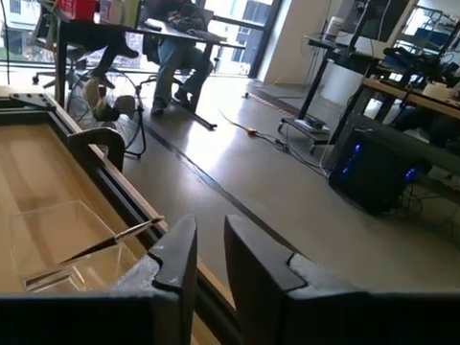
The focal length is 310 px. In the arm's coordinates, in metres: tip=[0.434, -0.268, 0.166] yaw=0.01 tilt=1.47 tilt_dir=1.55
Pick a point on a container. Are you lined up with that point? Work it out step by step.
Container: pixel (55, 235)
Where the gripper would land if lowered vertically: below the image
Offset right in the image ~ -0.111 m
Offset up in the image ~ 0.165 m
Image right, in the arm's axes = (cos(yaw), sin(yaw)) = (cos(0.01), sin(0.01)) = (1.000, 0.010)
Image up, in the arm's axes = (-sin(yaw), cos(yaw)) = (-0.010, 1.000)
Move = offset right * image right + offset up * image up = -0.111 * (1.000, 0.010) + 0.165 * (-0.010, 1.000) = (-0.113, 0.164) m
Target = tip + move = (0.434, -0.268) + (-0.113, 0.164) = (0.321, -0.104) m
Length of the move = sqrt((-0.113)**2 + 0.164**2) = 0.199 m
Lined up (within 0.02 m)? 0.199 >= 0.02, so no
